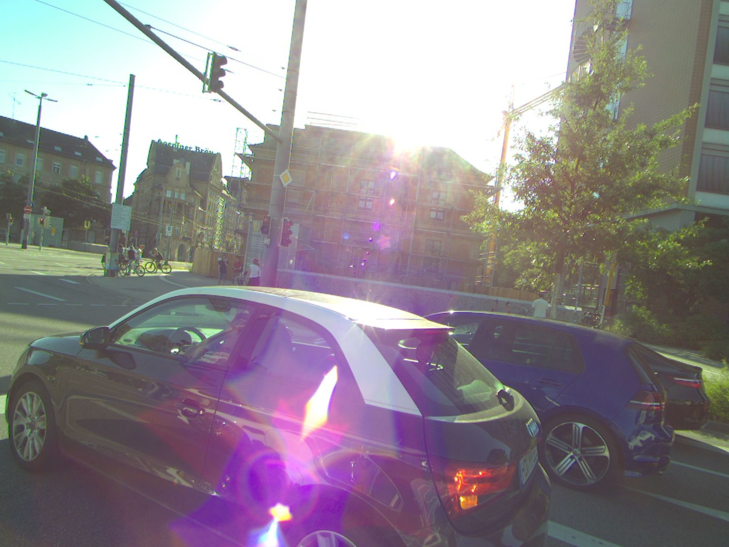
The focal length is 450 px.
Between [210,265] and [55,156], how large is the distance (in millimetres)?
63794

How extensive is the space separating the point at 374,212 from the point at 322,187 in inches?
197

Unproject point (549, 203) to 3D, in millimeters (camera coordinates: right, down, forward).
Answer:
(3706, -1358, 9141)

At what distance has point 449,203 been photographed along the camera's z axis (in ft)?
126

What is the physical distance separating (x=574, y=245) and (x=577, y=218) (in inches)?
22.9

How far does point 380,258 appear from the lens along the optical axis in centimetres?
3754

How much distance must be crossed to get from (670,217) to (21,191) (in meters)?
84.5

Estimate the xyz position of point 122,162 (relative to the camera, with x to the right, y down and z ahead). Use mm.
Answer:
(-12857, -5653, 23778)

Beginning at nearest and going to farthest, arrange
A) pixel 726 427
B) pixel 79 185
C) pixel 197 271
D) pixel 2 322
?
pixel 726 427 < pixel 2 322 < pixel 197 271 < pixel 79 185

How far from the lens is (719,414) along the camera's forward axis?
313 inches

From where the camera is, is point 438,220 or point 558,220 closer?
point 558,220

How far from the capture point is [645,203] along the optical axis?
8535 mm

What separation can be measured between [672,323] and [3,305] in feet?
92.3

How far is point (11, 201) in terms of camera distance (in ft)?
228

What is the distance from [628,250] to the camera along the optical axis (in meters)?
8.67

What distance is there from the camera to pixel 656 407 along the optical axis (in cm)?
395

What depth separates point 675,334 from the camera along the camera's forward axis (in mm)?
22271

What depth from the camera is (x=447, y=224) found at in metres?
38.3

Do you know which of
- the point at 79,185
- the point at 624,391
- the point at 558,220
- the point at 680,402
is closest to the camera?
the point at 624,391

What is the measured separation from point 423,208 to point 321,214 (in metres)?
8.58

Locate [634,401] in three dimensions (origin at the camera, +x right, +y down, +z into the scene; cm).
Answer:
(237, 108, 396)

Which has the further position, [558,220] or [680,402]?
[558,220]

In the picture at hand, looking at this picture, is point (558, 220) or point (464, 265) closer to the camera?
point (558, 220)
